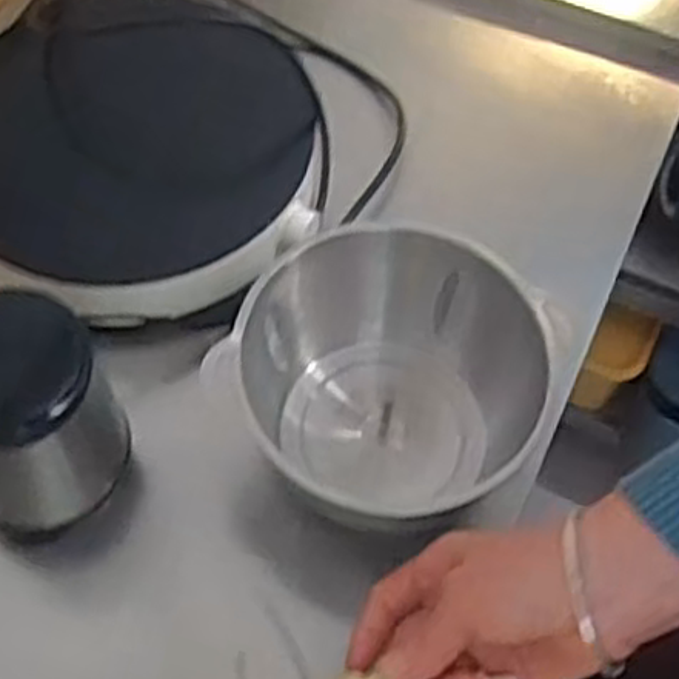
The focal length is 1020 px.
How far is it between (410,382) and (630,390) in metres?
0.611

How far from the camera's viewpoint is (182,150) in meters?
0.725

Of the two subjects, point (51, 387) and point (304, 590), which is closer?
point (51, 387)

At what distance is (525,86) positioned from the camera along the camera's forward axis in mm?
800

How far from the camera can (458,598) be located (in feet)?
1.551

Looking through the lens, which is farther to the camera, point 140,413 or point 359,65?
point 359,65

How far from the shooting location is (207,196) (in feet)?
2.436

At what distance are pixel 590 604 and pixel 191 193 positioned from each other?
1.408ft

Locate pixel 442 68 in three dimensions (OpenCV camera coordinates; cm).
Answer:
(8.1, -21.4, 79.7)

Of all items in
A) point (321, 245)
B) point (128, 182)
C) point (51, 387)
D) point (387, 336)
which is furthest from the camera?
point (128, 182)

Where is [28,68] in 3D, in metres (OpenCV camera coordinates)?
(-0.216, -0.188, 0.688)

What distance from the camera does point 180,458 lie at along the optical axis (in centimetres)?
69.5

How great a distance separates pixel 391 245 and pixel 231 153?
17.5cm

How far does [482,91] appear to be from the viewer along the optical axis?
79.6 cm

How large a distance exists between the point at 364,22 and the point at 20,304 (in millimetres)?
416

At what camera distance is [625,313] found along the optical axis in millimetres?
1162

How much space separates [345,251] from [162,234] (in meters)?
0.204

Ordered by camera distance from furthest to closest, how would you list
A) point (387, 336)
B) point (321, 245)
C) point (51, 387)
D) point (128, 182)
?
point (128, 182) > point (387, 336) > point (321, 245) > point (51, 387)

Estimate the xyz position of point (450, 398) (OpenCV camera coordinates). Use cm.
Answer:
(7.0, 3.7, 66.3)

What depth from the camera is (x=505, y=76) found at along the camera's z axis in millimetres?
803

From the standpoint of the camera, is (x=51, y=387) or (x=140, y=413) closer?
(x=51, y=387)

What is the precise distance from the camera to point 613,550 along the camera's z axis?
0.442 meters

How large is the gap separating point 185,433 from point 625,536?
0.340m
